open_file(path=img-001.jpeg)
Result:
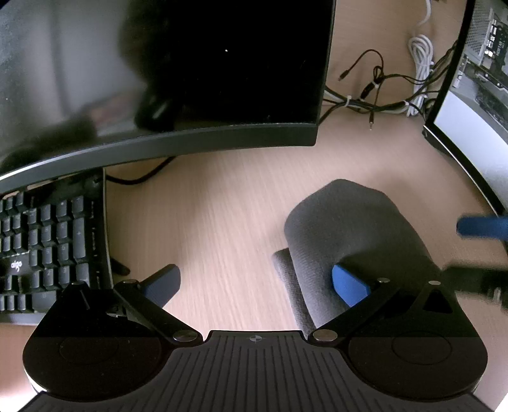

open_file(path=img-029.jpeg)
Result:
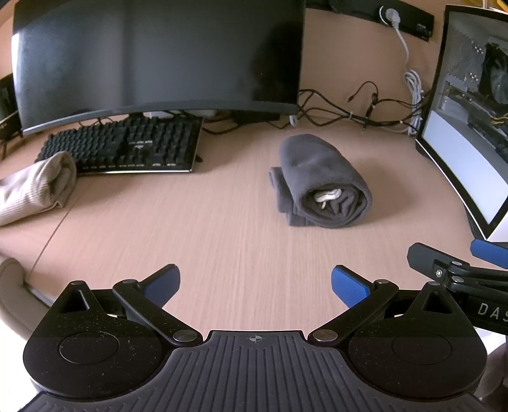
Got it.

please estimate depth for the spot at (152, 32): around 301 millimeters
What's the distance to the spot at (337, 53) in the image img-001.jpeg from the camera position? around 297 millimeters
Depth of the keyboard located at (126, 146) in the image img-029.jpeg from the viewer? around 402 millimeters
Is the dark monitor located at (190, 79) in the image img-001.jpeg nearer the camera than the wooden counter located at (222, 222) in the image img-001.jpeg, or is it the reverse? the dark monitor
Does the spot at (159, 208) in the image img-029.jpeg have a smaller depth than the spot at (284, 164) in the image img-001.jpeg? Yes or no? no
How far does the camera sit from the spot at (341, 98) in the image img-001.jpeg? around 326 millimeters
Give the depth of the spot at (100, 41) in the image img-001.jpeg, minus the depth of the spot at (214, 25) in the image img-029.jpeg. -211 millimeters
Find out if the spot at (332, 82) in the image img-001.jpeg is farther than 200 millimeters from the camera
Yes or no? yes
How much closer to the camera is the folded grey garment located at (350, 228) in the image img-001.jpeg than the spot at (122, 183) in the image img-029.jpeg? 232 millimeters
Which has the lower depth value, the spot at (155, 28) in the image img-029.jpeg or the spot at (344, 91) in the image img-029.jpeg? the spot at (155, 28) in the image img-029.jpeg
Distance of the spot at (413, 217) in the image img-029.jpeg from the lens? around 330 millimeters
